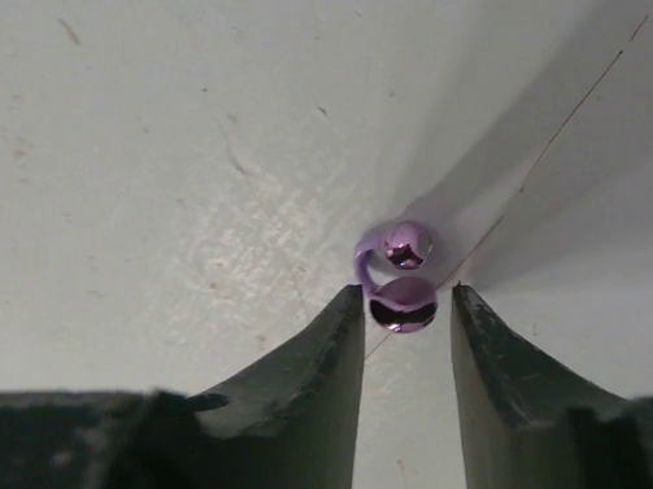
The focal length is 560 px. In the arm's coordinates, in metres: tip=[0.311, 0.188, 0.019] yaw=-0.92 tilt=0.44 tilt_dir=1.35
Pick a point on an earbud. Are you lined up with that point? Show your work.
Earbud: pixel (403, 298)
Going straight down, the gripper lands at: (409, 291)
Error right in the picture ≈ -0.001 m
Error up in the picture ≈ -0.002 m
Picture right, in the arm's axes = (cos(yaw), sin(yaw)) = (cos(-0.92), sin(-0.92)) = (0.606, -0.796)
Picture up, in the arm's axes = (-sin(yaw), cos(yaw)) = (0.796, 0.606)
Move = error right * picture right + error up * picture up = -0.001 * (0.606, -0.796) + (-0.002) * (0.796, 0.606) = (-0.002, 0.000) m
New position = tip + move = (0.311, 0.188) + (-0.002, 0.000) = (0.309, 0.188) m
Distance to move = sqrt((-0.002)^2 + 0.000^2) = 0.002 m
Lined up (within 0.02 m)? 0.002 < 0.02, so yes
